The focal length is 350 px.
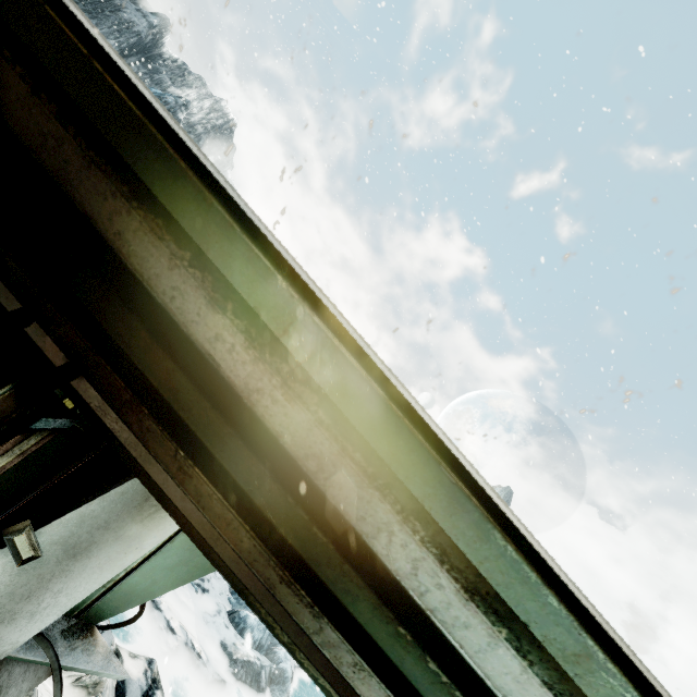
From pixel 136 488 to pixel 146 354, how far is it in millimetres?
637

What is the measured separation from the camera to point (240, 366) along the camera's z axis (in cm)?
60

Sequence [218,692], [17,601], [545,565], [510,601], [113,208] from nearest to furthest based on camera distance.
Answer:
1. [545,565]
2. [510,601]
3. [113,208]
4. [17,601]
5. [218,692]

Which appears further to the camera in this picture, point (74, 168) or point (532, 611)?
point (74, 168)

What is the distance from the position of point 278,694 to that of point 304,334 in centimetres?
1318

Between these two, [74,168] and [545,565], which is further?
[74,168]

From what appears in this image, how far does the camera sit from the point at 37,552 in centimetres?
94

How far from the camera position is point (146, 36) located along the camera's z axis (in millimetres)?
38906

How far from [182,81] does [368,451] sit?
187ft

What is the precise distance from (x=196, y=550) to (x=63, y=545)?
621 millimetres

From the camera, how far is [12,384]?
65 cm

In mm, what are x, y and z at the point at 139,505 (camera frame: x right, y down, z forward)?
(-653, 493, 1092)

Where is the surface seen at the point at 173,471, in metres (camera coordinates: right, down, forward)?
(-0.37, 0.26, 0.73)

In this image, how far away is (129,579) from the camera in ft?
4.44

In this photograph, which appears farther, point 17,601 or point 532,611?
point 17,601

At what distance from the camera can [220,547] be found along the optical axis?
75 cm

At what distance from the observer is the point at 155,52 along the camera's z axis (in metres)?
41.1

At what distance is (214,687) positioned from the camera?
773cm

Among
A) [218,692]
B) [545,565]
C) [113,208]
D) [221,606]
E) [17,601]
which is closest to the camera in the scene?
[545,565]

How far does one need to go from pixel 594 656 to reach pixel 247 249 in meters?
0.82

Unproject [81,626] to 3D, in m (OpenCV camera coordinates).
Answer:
(-0.98, 1.02, 1.27)

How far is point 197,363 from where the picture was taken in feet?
2.06

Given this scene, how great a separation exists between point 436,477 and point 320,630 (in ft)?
1.54
